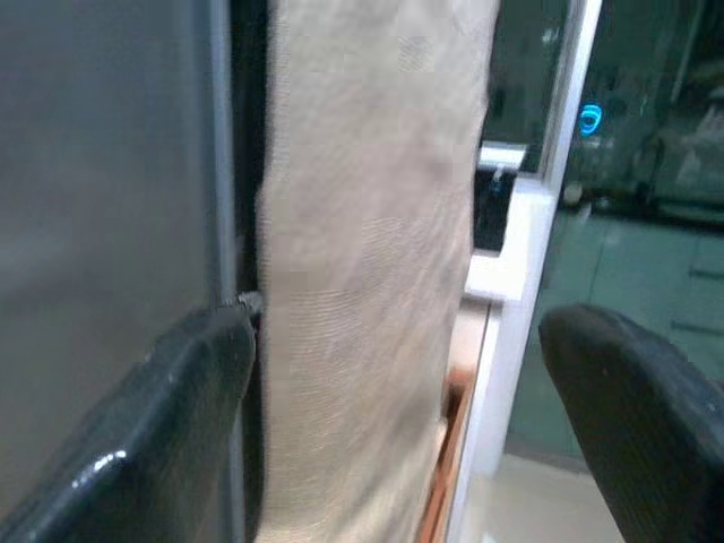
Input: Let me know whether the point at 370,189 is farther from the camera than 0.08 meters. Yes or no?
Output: yes
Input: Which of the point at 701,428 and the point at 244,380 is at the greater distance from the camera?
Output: the point at 244,380
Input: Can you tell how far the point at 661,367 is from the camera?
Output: about 0.067 meters
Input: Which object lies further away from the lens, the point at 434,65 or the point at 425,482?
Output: the point at 425,482
